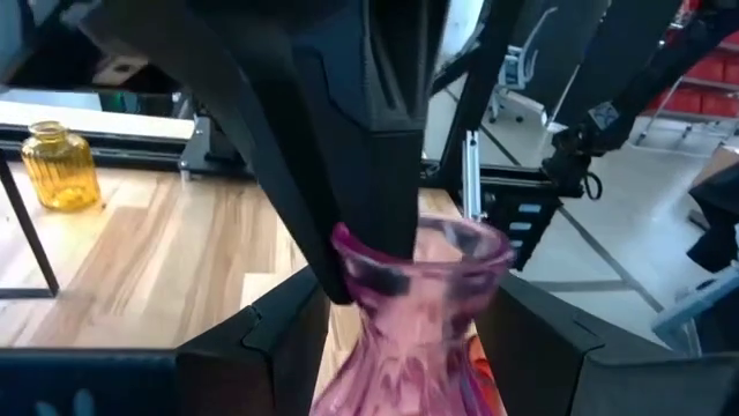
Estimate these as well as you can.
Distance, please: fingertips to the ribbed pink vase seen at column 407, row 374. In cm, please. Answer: 3.5 cm.
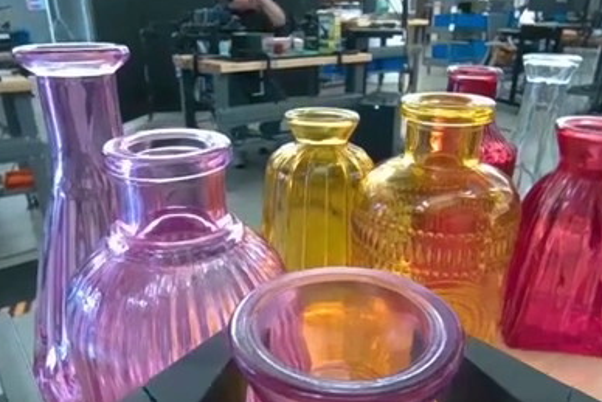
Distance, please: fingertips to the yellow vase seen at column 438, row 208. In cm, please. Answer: 8.9 cm.
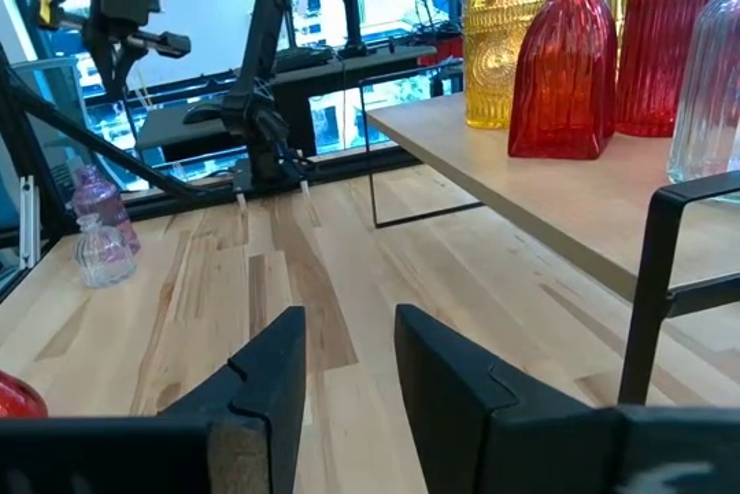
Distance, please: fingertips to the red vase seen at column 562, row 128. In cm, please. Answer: 22.2 cm.
